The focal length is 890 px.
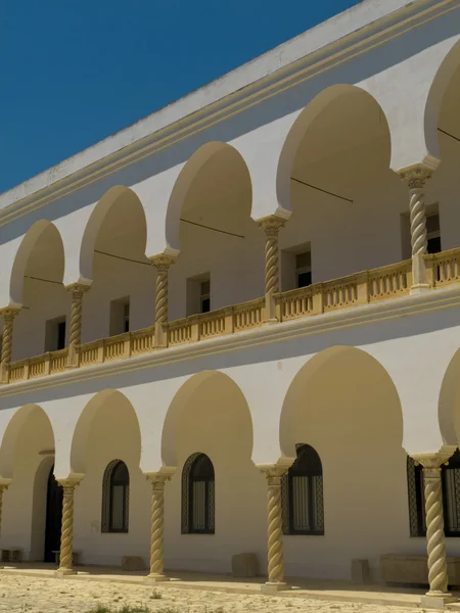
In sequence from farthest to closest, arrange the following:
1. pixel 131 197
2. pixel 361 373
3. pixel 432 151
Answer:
1. pixel 131 197
2. pixel 361 373
3. pixel 432 151

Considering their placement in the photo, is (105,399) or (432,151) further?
(105,399)

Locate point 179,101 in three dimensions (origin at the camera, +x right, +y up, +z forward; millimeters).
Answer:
(-992, 4018, 17500)

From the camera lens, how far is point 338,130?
54.9 ft

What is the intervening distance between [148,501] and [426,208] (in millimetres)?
9582

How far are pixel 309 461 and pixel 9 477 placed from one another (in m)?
7.59

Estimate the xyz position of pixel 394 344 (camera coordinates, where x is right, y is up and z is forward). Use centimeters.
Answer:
(239, -56, 1302)

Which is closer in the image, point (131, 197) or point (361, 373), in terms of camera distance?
point (361, 373)

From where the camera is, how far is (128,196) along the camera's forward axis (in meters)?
19.7

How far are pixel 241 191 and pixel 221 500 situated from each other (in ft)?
22.0

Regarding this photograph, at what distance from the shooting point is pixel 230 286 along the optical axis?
19.6m

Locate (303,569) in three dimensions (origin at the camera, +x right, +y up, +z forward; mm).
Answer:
(1383, -4980, 16891)

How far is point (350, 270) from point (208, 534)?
651cm

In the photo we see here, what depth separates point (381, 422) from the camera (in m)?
16.2

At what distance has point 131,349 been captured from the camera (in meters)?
18.0

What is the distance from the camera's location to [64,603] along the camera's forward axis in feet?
44.3

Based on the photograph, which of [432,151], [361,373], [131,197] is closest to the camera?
[432,151]

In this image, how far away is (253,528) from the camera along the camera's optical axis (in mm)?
18062

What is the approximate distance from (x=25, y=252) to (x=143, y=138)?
5366 mm

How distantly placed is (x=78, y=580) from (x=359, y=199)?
9.36m

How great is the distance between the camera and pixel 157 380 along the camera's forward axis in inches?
670

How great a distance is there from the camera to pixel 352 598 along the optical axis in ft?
43.2
